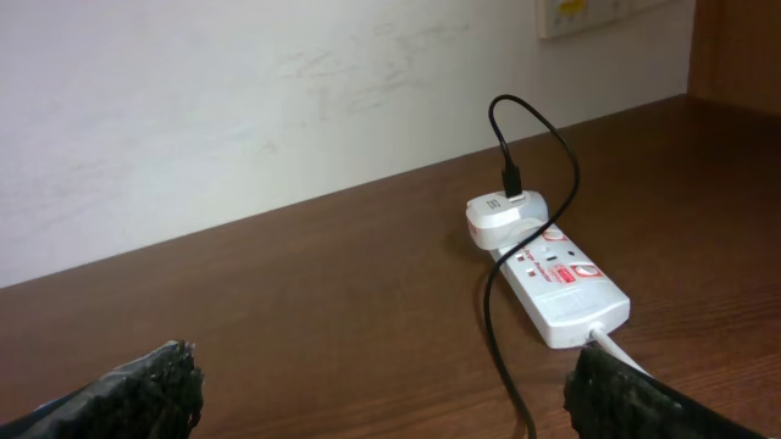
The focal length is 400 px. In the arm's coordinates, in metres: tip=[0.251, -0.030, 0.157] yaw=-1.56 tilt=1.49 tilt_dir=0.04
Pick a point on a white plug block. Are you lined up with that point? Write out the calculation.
White plug block: at (574, 300)
Going straight down, the gripper lands: below the image
Offset right in the image ~ 0.101 m
Offset up in the image ~ 0.158 m
Image right, in the arm's axes = (cos(yaw), sin(yaw)) = (cos(-1.56), sin(-1.56)) = (0.011, -1.000)
Image up, in the arm's axes = (-sin(yaw), cos(yaw)) = (1.000, 0.011)
Move = offset right * image right + offset up * image up = 0.101 * (0.011, -1.000) + 0.158 * (1.000, 0.011) = (0.159, -0.099) m
Goal = tip + move = (0.251, -0.030) + (0.159, -0.099) = (0.410, -0.129) m
Length of the move = sqrt(0.159**2 + (-0.099)**2) = 0.187 m
Lined up (within 0.02 m)? 0.187 >= 0.02, so no
